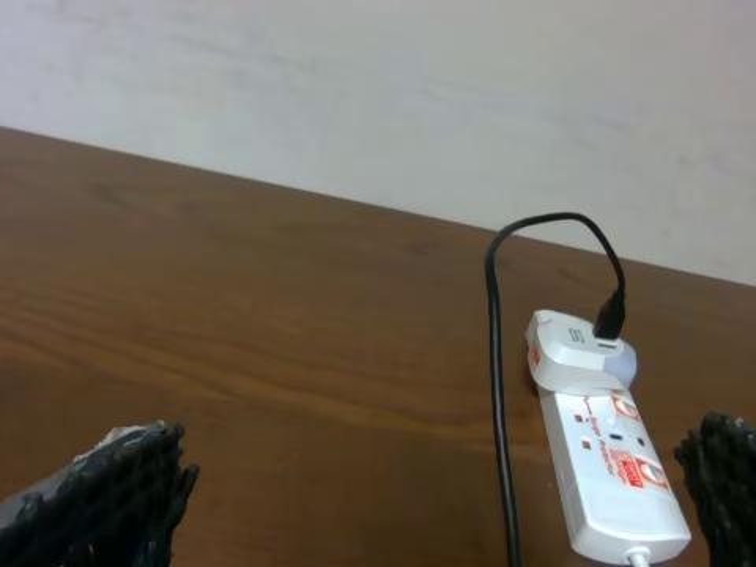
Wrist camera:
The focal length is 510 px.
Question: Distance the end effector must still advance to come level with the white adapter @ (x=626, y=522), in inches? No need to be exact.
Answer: 5in ahead.

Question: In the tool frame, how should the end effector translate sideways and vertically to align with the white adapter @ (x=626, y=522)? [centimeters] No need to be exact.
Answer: Move the gripper 10cm right and 15cm down.

